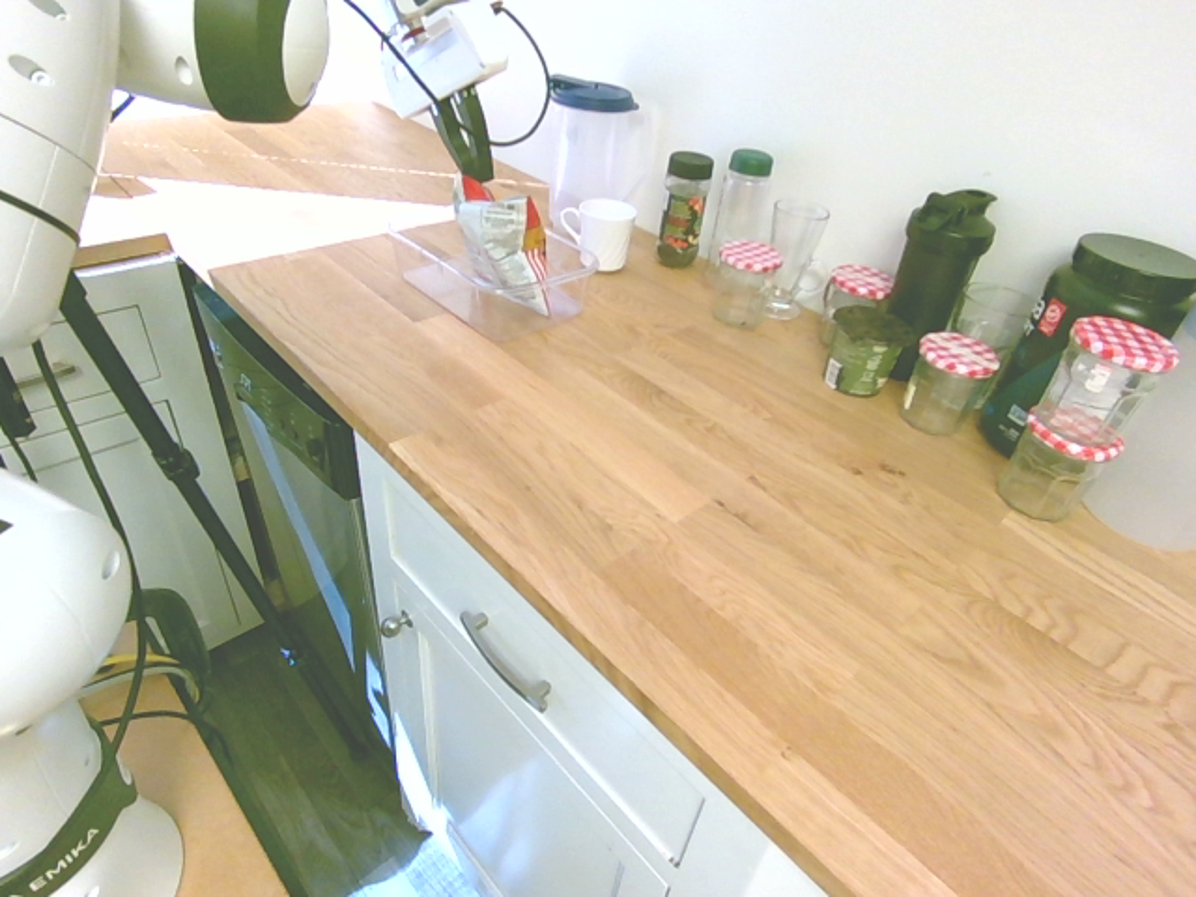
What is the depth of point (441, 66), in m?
0.795
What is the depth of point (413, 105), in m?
0.864
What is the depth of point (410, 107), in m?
0.871
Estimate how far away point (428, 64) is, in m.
0.809
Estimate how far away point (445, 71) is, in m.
0.795
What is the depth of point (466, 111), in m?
0.818
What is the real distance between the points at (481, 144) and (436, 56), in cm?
9.9
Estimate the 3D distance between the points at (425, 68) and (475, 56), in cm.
9.6
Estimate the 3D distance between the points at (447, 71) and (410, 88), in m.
0.082
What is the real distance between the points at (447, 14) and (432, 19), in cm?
2.3
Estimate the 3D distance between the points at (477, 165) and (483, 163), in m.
0.007
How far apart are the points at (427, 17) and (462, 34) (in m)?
0.046
